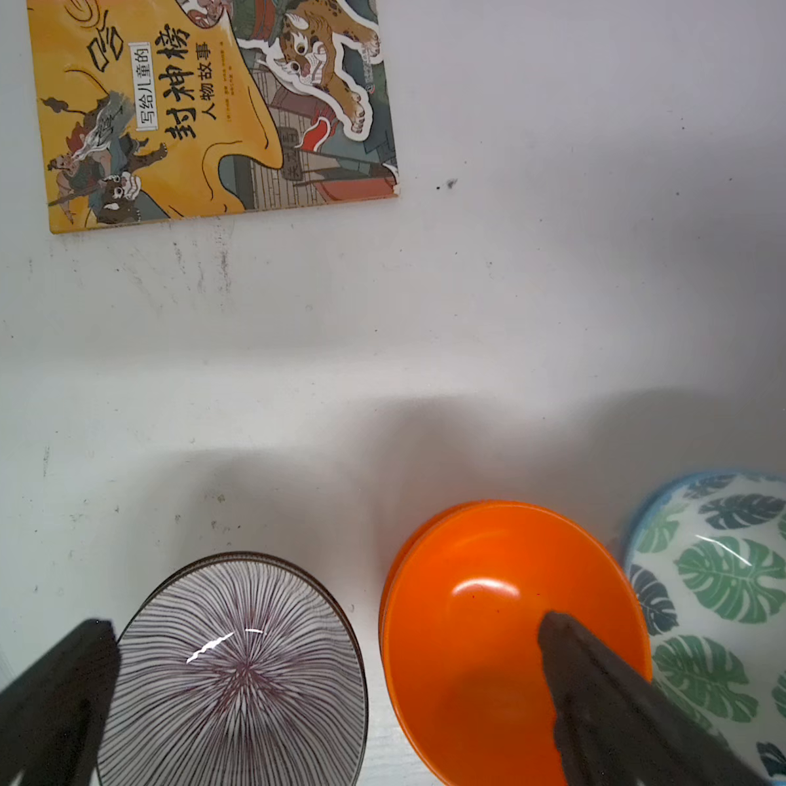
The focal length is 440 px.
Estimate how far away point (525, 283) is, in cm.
29.0
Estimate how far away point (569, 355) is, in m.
0.28
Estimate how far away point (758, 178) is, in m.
0.31
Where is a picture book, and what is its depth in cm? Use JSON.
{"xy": [212, 107], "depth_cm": 29.4}
